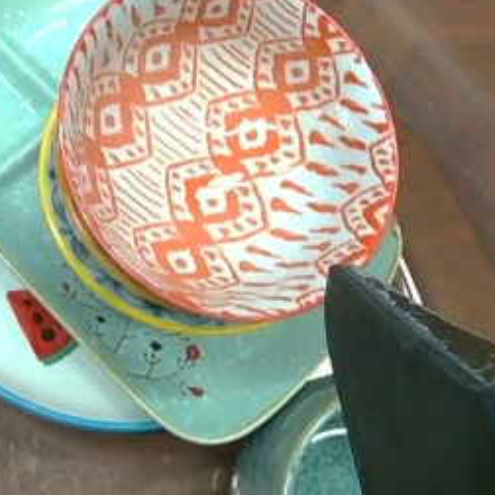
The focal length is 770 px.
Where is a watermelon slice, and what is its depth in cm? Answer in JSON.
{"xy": [48, 336], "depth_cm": 30.6}
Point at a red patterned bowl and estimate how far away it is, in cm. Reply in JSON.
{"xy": [232, 164], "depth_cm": 29.1}
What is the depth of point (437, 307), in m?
0.374
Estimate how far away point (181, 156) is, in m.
0.287
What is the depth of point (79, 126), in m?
0.257
